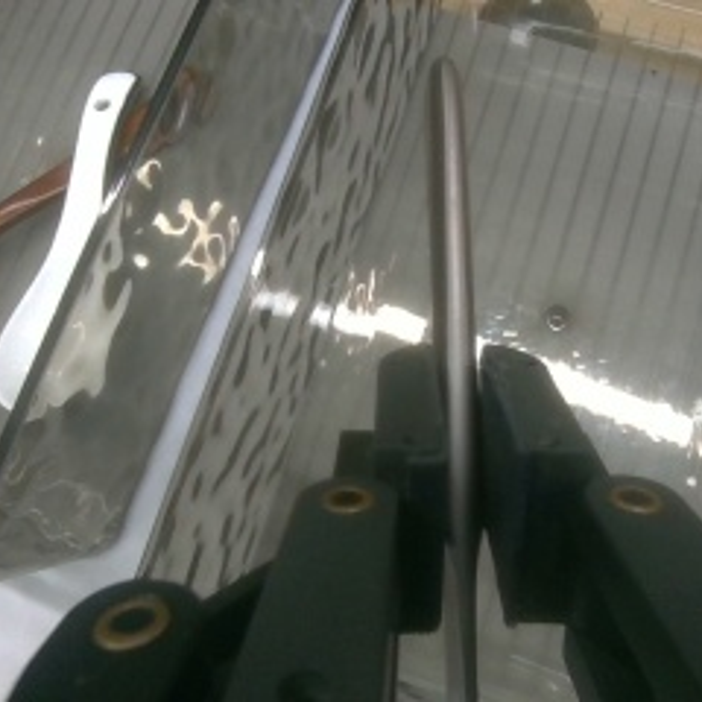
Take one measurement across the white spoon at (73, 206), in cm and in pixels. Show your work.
True span ≈ 12.8 cm
Edges: (1, 403), (123, 74)
Apparent span = √((123 − 1)² + (403 − 74)²) = 351 px
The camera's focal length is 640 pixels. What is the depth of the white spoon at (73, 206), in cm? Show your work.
Distance from the camera = focal length × true span ÷ apparent span = 640 × 12.8 ÷ 351 = 23.3 cm
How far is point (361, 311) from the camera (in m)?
0.225
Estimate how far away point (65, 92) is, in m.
0.251
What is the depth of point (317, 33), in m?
0.233
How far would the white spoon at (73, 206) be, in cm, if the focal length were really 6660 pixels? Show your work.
Distance from the camera = focal length × true span ÷ apparent span = 6660 × 12.8 ÷ 351 = 242.9 cm
